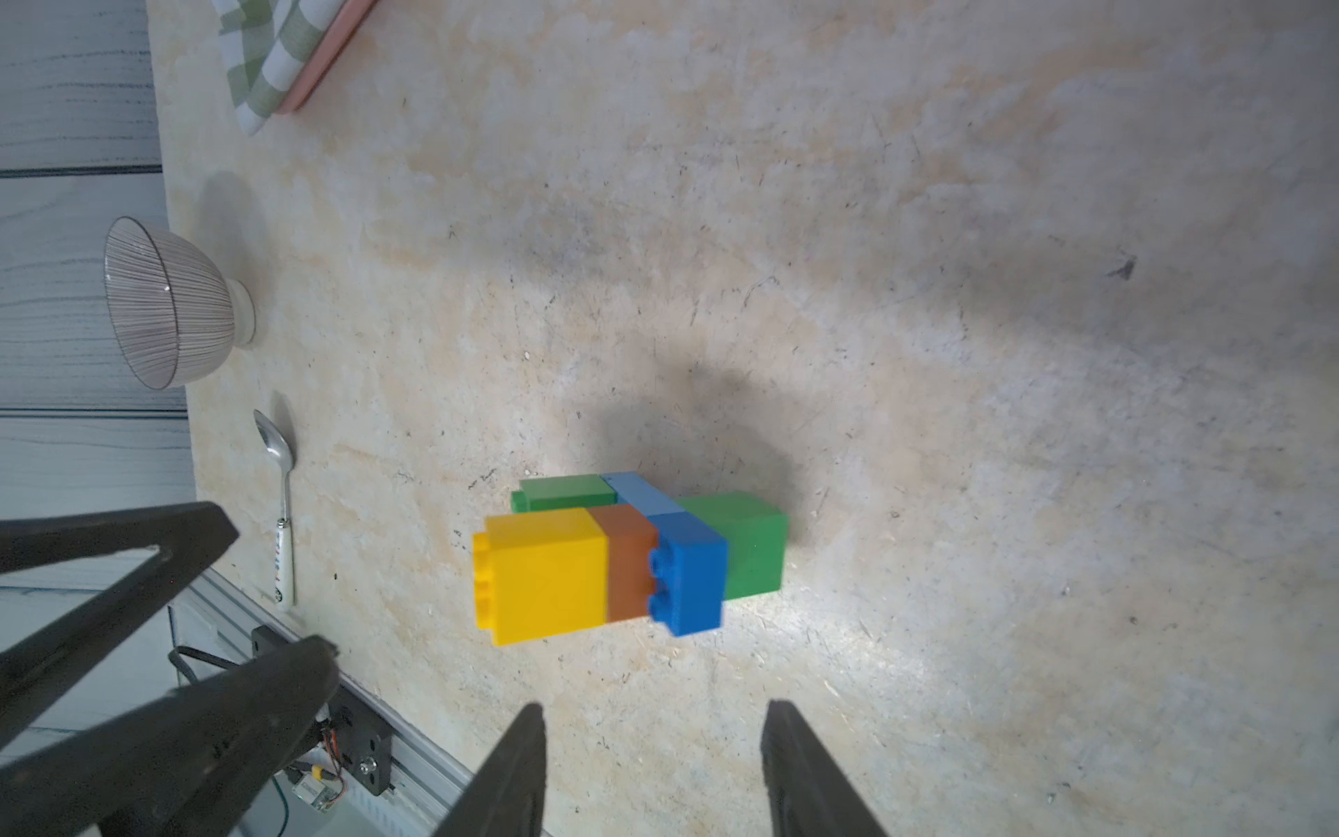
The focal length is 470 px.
- the yellow brick near <541, 553>_width: 4 cm
- more distant of the yellow brick near <541, 553> / the spoon: the spoon
